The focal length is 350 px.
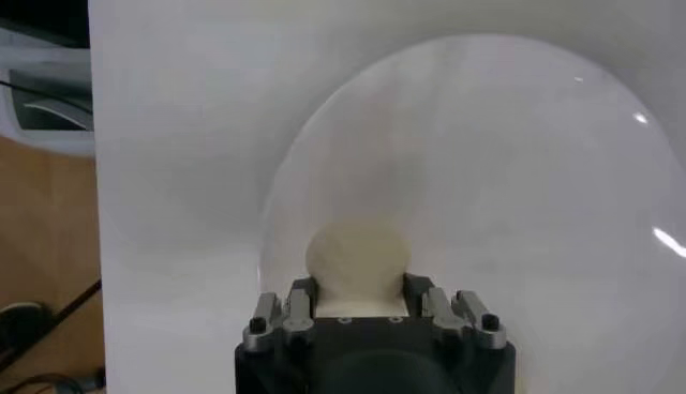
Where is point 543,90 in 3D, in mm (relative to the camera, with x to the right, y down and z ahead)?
(136, -78, 240)

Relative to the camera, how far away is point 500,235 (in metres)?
0.26

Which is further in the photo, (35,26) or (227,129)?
(35,26)

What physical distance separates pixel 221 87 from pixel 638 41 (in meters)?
0.30

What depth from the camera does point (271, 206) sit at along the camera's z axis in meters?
0.24

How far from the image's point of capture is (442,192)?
0.839ft

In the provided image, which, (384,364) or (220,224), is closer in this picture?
(384,364)

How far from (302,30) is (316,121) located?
0.238ft

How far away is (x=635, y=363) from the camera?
0.862ft

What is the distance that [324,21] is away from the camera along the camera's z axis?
9.80 inches

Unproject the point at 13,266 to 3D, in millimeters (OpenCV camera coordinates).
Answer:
(-935, 175, 985)

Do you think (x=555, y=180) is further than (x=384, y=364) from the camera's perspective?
Yes

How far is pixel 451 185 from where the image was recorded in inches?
10.04

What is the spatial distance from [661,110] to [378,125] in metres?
0.21

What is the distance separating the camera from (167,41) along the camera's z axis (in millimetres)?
248

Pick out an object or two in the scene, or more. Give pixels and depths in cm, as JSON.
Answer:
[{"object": "bun", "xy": [356, 259], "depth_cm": 22.2}, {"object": "plate", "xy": [515, 162], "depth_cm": 25.3}]

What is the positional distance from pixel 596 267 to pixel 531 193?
2.99 inches

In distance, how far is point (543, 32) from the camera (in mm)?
253
